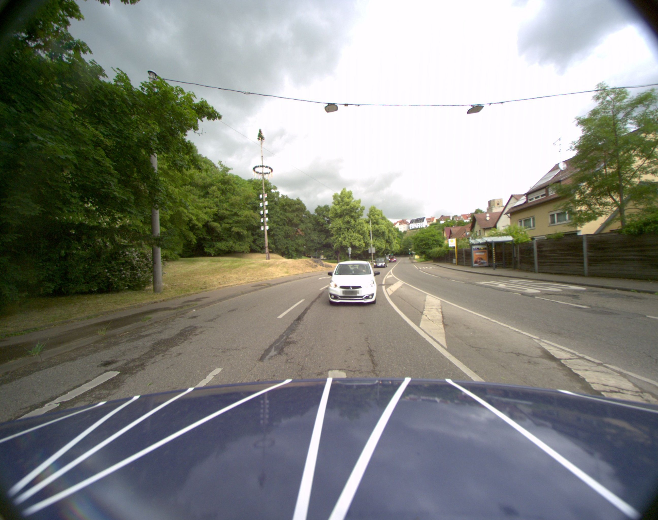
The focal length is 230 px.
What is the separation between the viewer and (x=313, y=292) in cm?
1205

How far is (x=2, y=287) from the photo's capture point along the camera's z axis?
5649mm

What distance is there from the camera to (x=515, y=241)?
17.7 m

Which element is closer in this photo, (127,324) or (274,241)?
(127,324)

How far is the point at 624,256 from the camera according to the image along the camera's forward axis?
9.74m

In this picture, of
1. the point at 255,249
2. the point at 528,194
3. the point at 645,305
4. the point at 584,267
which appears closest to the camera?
the point at 645,305

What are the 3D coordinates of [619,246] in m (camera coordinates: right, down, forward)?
(12.45, -0.69, 9.95)

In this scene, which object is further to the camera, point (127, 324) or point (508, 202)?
point (508, 202)

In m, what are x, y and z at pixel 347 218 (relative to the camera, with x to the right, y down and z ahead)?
(3.22, -8.37, 44.19)

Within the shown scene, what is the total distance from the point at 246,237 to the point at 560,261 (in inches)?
1575

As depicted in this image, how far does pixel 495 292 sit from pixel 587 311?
3.67 m

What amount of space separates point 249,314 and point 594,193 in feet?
53.0

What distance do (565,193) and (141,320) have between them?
18756 mm

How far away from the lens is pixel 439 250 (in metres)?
40.6

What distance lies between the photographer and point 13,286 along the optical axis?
223 inches

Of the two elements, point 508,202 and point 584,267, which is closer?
point 584,267

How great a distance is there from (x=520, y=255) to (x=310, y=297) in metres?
16.7

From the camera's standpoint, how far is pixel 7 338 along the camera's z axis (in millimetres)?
5280

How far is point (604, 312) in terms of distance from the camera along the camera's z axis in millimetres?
6323

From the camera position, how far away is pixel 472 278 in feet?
51.8

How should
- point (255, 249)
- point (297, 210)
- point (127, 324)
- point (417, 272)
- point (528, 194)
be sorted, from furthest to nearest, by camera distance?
1. point (297, 210)
2. point (255, 249)
3. point (528, 194)
4. point (417, 272)
5. point (127, 324)

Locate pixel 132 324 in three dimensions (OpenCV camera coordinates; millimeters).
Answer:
(-5396, 1690, 6304)

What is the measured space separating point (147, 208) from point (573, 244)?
19.6 metres
